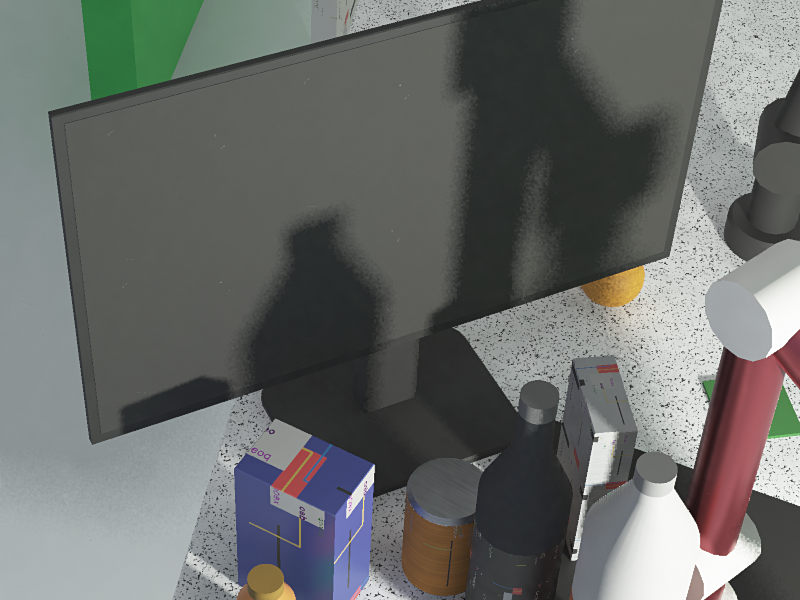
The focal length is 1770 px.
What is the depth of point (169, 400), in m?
1.54
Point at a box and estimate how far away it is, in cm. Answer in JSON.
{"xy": [594, 438], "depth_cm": 147.8}
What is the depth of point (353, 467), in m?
1.46
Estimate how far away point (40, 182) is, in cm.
319.3
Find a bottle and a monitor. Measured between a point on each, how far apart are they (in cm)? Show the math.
Bottle: pixel (522, 509), depth ≈ 138.4 cm
Monitor: pixel (372, 215), depth ≈ 150.1 cm
Offset in the image plane ≈ 26.4 cm
Depth offset = 150.1 - 138.4 = 11.7 cm
Total distance = √(offset in the image plane² + depth offset²) = √(26.4² + 11.7²) = 28.9 cm
